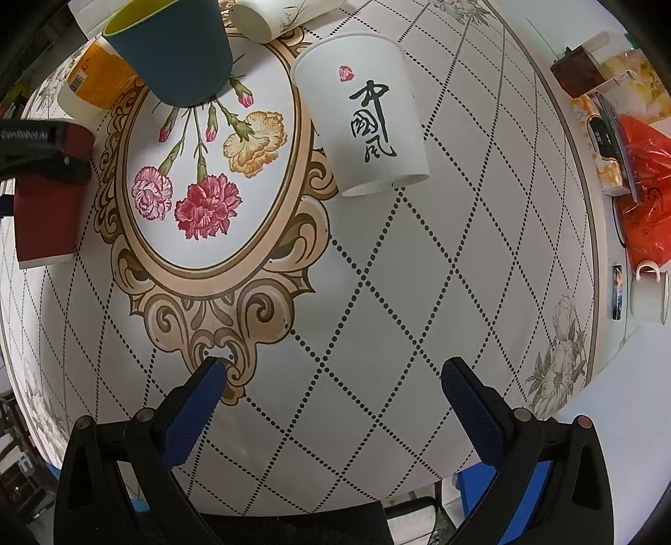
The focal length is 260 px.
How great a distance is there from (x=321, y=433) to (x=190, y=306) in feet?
0.45

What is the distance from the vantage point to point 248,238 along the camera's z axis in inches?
6.55

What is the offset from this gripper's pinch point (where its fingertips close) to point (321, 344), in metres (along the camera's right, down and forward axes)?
(-0.009, 0.005, 0.046)

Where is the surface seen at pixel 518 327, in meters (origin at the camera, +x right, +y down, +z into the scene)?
(0.172, 0.039, 0.193)

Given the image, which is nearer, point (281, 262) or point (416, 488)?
point (281, 262)

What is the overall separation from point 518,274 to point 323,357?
0.18 metres

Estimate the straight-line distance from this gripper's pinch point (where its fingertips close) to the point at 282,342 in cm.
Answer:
5.6

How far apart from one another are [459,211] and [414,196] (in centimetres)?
4.1

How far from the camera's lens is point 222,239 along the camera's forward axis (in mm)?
165

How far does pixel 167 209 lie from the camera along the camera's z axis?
15.9cm

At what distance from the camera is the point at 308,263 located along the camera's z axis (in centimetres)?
17.1

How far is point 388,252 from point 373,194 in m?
0.04

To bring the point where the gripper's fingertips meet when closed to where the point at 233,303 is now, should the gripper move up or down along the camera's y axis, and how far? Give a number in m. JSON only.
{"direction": "up", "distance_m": 0.024}

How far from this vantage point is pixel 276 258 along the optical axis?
6.65 inches

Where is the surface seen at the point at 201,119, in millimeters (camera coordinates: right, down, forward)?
(-105, -133, 156)

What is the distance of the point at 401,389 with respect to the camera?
183mm

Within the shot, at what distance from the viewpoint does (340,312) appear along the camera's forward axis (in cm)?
17.5

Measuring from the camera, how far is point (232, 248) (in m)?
0.17

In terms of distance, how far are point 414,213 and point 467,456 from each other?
242mm

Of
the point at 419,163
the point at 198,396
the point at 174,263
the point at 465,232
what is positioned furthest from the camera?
the point at 465,232

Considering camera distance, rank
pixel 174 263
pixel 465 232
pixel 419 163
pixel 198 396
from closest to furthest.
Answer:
pixel 198 396 → pixel 419 163 → pixel 174 263 → pixel 465 232

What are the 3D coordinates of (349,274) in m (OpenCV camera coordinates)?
(0.011, -0.007, 0.174)

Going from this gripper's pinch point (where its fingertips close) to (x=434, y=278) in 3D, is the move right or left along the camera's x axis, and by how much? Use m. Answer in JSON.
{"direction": "right", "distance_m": 0.074}

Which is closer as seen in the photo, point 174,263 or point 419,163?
point 419,163

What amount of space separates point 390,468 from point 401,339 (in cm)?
12.5

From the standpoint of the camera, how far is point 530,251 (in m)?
0.19

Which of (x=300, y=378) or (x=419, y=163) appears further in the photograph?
(x=300, y=378)
